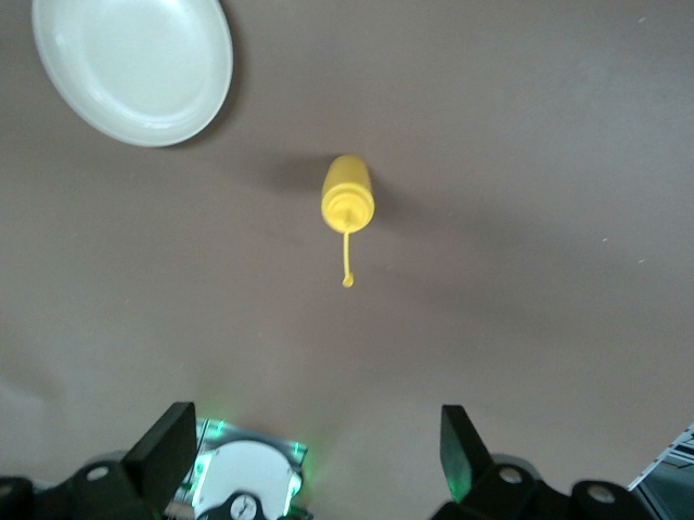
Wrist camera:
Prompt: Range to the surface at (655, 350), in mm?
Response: 616 millimetres

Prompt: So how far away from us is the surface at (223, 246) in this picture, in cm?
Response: 55.2 centimetres

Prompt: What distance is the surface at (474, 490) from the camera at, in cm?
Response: 10.1 centimetres

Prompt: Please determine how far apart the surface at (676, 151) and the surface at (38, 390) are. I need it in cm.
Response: 95.9 centimetres

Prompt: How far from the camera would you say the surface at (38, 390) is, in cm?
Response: 66.2 centimetres

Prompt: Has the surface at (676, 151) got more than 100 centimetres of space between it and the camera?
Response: no

